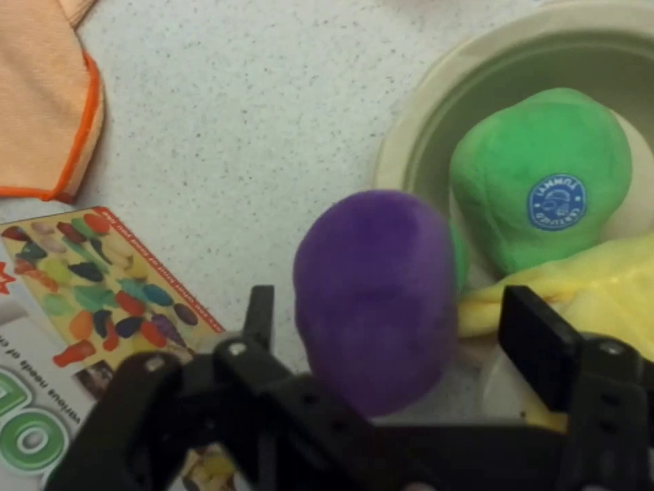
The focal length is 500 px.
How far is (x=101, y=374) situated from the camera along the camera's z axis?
0.635ft

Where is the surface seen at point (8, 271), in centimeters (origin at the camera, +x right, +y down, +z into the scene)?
(-13.2, 1.1, 19.8)

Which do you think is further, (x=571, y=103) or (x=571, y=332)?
(x=571, y=103)

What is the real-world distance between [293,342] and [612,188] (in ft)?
0.56

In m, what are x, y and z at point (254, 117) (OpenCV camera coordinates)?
(-0.039, -0.068, 0.263)

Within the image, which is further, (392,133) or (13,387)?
(392,133)

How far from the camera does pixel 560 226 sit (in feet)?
0.62

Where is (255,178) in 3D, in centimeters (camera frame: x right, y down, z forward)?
(-3.9, -3.6, 26.9)

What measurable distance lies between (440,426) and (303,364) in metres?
0.19

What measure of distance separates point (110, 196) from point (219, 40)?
111 millimetres

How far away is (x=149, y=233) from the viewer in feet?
0.94

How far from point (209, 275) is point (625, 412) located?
0.741 feet

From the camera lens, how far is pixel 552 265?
0.609 feet

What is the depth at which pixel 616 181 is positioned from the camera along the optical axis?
7.17 inches

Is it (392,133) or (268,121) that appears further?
(268,121)

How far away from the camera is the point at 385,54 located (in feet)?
0.80

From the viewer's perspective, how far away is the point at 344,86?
251 millimetres

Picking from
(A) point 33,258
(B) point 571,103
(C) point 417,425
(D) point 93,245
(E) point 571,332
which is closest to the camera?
(C) point 417,425

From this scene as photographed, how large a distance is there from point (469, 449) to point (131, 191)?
0.25m

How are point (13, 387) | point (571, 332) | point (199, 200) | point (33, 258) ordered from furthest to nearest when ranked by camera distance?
point (199, 200)
point (33, 258)
point (13, 387)
point (571, 332)

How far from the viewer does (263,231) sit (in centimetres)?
27.3

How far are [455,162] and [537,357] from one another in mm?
97

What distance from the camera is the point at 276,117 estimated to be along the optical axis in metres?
0.26
